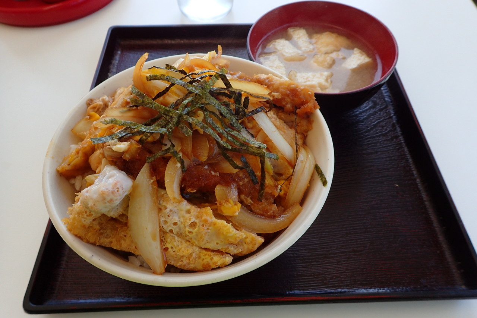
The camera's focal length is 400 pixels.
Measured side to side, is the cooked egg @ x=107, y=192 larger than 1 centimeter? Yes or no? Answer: Yes
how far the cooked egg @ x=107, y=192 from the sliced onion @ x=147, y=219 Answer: About 2.8 centimeters
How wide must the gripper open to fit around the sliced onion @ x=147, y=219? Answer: About 1.7 centimeters
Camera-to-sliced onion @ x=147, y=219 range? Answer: About 22.5 centimeters
